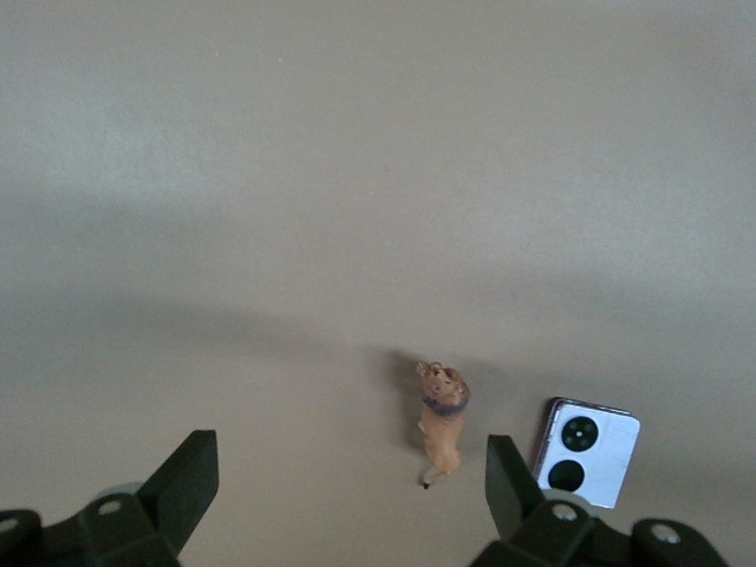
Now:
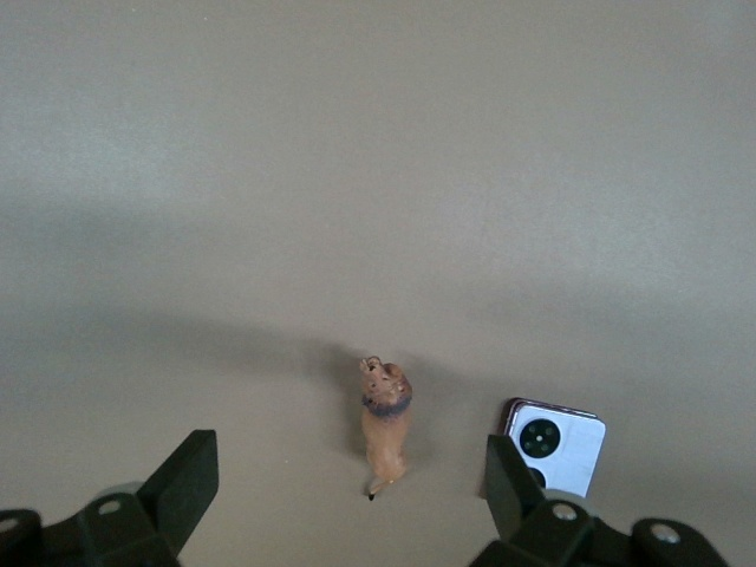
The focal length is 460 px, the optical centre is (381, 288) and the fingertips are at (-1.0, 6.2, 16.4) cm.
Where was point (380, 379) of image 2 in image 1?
[444, 383]
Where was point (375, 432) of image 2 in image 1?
[435, 429]
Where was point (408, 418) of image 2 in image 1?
[463, 416]
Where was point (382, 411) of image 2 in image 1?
[445, 411]
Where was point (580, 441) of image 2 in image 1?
[616, 436]
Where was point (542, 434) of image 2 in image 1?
[582, 430]
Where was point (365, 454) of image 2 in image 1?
[423, 447]
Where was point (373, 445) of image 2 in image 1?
[434, 441]
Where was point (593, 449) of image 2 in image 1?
[628, 444]
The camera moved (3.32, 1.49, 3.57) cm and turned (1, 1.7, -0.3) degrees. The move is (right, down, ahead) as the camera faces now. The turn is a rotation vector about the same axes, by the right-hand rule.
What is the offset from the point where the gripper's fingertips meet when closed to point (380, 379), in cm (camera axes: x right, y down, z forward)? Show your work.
Same point in image 1: (444, 383)
Lens distortion: small
Corrected for the turn = (444, 383) rotated by (-1, -1.7, 0.3) degrees = (430, 391)
Parallax in x = 430 - 380 = 50 px
Pixels from centre = 430 - 381 = 49 px
Depth = (focal length * move right - pixels from centre * move ahead) / parallax = (460 * 3.32 - 49 * 3.57) / 50 = (1527.2 - 174.93) / 50 = 1352.27 / 50 = 27.0 cm
Right of the camera = (x - centre x) * depth / focal length = (380 - 381) * 27.0 / 460 = -0.1 cm
Down from the camera = (y - centre y) * depth / focal length = (379 - 288) * 27.0 / 460 = 5.3 cm
Offset = (right, down, depth) - fingertips = (-0.1, 5.3, 27.0) - (-1.0, 6.2, 16.4) = (0.9, -0.9, 10.6) cm
If I closed now, would that point be between the fingertips? no
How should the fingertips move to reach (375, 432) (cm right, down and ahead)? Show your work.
Same point in image 1: (435, 429)
Lens distortion: small
Corrected for the turn = (435, 429) rotated by (-1, -1.7, 0.3) degrees = (421, 438)
Parallax in x = 421 - 375 = 46 px
Pixels from centre = 421 - 381 = 40 px
Depth = (focal length * move right - pixels from centre * move ahead) / parallax = (460 * 3.32 - 40 * 3.57) / 46 = (1527.2 - 142.8) / 46 = 1384.4 / 46 = 30.1 cm
Right of the camera = (x - centre x) * depth / focal length = (375 - 381) * 30.1 / 460 = -0.4 cm
Down from the camera = (y - centre y) * depth / focal length = (432 - 288) * 30.1 / 460 = 9.4 cm
Offset = (right, down, depth) - fingertips = (-0.4, 9.4, 30.1) - (-1.0, 6.2, 16.4) = (0.6, 3.2, 13.7) cm
If I closed now, would that point be between the fingertips? no
